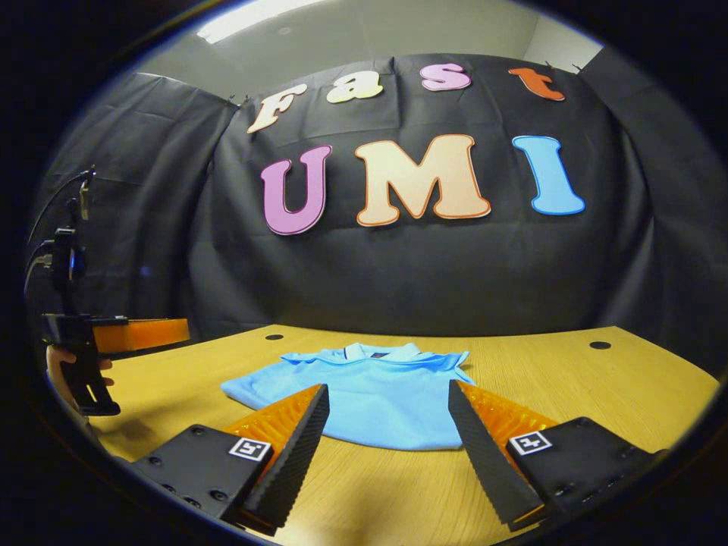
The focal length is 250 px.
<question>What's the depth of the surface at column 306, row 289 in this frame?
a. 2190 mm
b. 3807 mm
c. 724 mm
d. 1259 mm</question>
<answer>c</answer>
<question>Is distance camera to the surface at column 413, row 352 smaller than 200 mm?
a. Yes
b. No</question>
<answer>b</answer>
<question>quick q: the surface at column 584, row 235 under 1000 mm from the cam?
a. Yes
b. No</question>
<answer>a</answer>
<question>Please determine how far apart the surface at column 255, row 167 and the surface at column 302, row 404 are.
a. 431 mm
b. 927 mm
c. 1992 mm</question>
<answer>b</answer>
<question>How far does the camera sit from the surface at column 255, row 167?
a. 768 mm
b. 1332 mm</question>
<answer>a</answer>
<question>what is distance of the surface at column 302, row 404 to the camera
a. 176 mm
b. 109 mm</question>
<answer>b</answer>
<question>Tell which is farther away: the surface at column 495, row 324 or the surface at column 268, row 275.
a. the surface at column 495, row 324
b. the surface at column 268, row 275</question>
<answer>b</answer>
